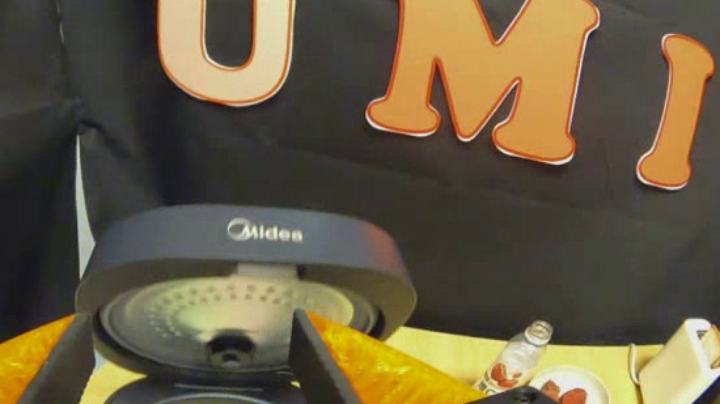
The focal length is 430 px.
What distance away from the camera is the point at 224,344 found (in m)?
0.30

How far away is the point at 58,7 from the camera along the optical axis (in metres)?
0.64

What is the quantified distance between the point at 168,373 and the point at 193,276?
206 mm

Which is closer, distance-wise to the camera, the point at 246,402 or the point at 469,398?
the point at 469,398

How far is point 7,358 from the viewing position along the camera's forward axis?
0.265ft

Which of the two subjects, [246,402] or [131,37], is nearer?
[246,402]

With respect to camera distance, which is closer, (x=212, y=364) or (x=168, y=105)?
(x=212, y=364)

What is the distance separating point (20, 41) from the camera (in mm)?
556

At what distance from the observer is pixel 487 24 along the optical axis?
1.825ft

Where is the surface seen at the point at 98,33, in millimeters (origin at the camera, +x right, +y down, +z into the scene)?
(-532, -413, 689)

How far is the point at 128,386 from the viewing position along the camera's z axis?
1.075 ft

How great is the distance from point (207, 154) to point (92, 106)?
0.33 m

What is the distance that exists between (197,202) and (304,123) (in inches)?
12.11

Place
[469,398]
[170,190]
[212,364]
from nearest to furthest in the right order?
[469,398] → [212,364] → [170,190]

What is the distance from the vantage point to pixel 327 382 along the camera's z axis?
0.374 ft

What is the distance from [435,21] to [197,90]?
0.45 m

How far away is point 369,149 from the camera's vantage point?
2.191 ft

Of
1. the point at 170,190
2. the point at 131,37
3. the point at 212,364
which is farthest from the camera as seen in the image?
the point at 170,190

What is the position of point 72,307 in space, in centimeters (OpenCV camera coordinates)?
(-83.8, 41.1, 103.1)

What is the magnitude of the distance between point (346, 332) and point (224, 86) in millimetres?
651

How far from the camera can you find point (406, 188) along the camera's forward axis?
2.223ft

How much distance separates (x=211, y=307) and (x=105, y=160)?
0.78 m

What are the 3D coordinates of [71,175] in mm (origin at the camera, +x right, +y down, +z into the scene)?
(-682, -59, 822)
